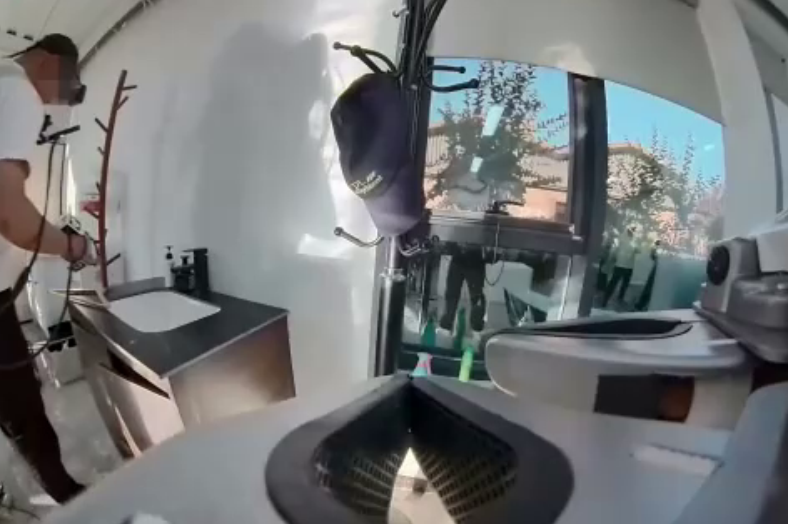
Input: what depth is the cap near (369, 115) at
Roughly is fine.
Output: 14 in from the camera.
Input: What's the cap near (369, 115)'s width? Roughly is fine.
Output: Maybe 4 in.
